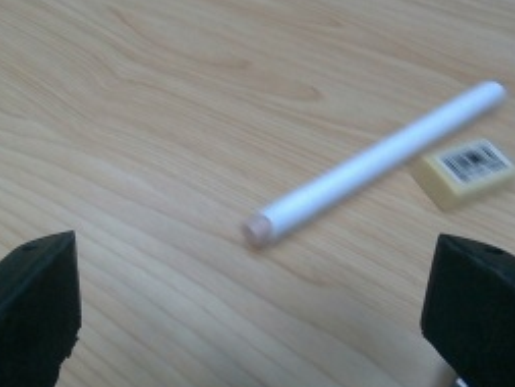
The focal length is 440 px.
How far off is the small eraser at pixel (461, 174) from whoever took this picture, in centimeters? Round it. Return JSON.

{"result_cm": 17}

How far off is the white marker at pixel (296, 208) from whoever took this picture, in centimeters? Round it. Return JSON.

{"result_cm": 17}

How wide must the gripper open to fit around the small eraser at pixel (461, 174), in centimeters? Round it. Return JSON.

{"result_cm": 2}

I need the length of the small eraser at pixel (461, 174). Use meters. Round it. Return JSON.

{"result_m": 0.03}

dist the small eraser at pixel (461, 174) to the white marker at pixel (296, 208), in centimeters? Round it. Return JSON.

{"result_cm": 7}

